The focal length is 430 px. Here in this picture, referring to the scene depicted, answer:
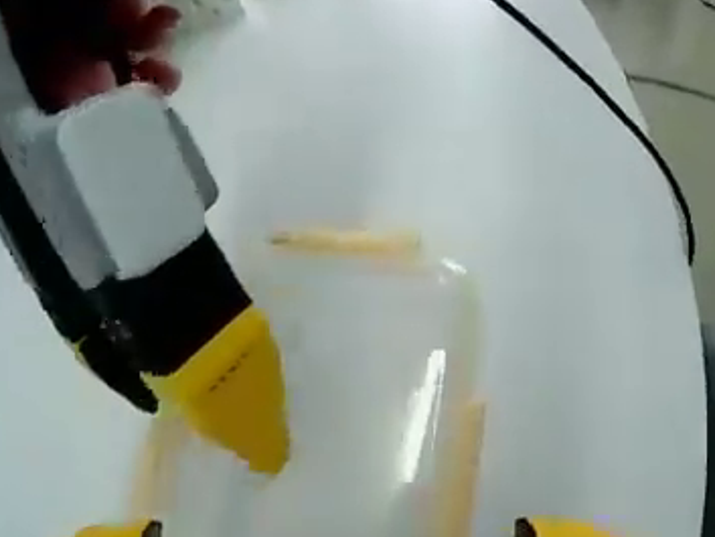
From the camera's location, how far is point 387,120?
32.1 cm

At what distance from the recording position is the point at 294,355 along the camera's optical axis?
232mm

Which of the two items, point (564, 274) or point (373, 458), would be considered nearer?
point (373, 458)

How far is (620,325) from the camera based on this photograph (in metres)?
0.206

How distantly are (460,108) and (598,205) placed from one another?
0.131 meters

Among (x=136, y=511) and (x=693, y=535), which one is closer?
(x=693, y=535)

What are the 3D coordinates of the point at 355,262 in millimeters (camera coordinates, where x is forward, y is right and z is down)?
(257, -1, -4)

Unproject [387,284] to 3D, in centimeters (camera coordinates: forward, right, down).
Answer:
(24.5, 1.7, 0.9)

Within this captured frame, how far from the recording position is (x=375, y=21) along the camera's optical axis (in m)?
0.422

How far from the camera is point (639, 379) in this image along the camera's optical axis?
18.8cm

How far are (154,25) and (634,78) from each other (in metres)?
2.055

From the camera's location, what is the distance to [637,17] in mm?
1785

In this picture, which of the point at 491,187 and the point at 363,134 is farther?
the point at 363,134

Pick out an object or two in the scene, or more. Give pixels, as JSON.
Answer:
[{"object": "black cable", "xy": [531, 29]}]

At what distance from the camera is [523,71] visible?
1.096ft

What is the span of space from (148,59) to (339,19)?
37.8cm

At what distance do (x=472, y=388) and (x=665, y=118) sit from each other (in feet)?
5.904

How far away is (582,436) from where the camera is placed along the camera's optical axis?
0.590 feet
